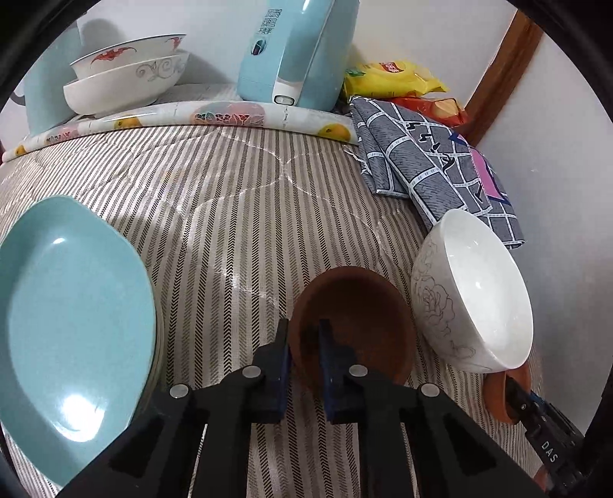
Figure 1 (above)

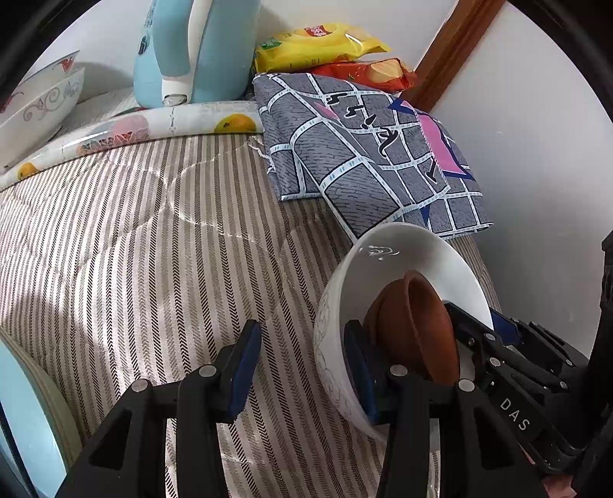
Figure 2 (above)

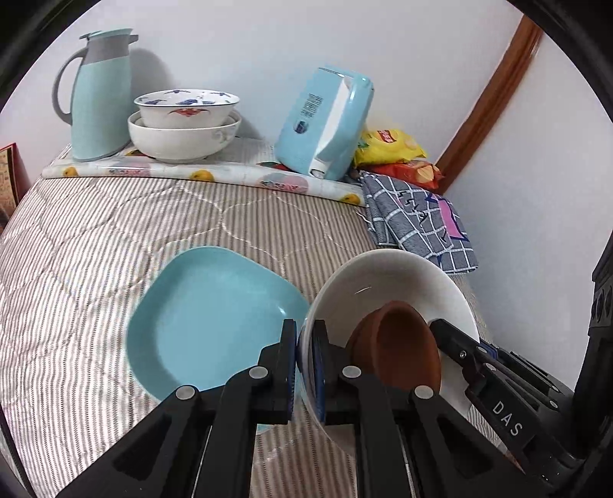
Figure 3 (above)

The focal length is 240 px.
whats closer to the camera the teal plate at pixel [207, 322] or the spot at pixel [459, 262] The teal plate at pixel [207, 322]
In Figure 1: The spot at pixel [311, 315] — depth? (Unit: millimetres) 116 millimetres
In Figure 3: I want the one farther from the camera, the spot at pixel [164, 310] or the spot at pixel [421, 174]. The spot at pixel [421, 174]
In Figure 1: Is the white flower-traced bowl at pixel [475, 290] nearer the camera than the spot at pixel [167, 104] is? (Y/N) Y
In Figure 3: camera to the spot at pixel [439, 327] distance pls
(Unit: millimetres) 139 millimetres
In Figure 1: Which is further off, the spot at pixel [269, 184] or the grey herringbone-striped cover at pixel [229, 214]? The spot at pixel [269, 184]
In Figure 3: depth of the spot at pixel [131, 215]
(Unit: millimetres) 239 millimetres
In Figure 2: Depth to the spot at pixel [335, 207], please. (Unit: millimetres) 141 millimetres
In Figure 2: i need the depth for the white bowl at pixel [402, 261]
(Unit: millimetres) 138 millimetres
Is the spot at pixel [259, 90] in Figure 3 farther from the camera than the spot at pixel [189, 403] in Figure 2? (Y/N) Y
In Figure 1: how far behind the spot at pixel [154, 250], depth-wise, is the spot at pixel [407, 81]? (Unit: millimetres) 121 millimetres
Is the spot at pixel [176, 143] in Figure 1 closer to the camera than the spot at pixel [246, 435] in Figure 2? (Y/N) N
